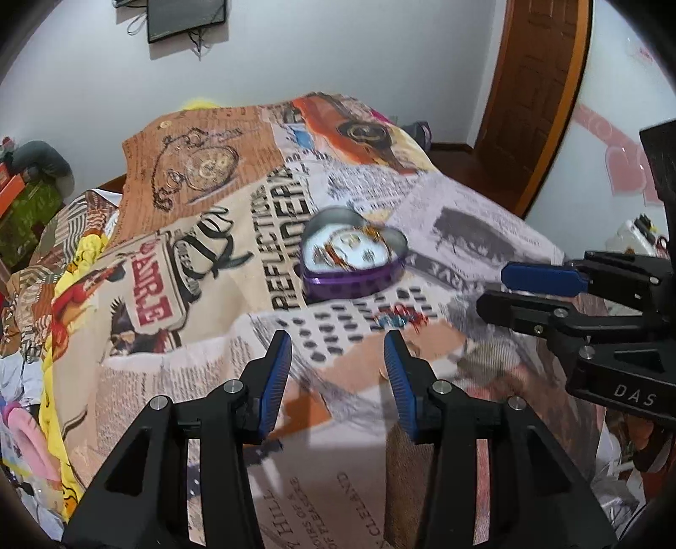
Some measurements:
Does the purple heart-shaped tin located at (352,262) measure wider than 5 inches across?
No.
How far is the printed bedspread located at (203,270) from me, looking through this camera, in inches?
About 10.3 inches.
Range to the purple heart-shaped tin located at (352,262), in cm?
About 22.2 centimetres.
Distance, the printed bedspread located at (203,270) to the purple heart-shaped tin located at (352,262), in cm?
About 16.9 centimetres.
